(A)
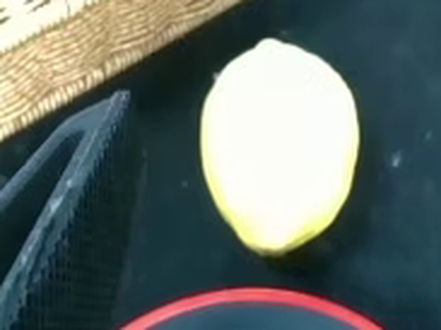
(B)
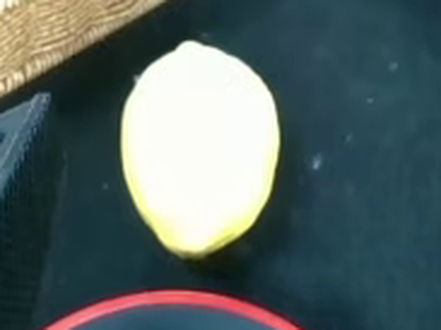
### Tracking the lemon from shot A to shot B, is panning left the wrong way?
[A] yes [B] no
B

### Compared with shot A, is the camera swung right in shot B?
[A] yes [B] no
A

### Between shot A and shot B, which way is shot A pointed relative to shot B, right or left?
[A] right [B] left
B

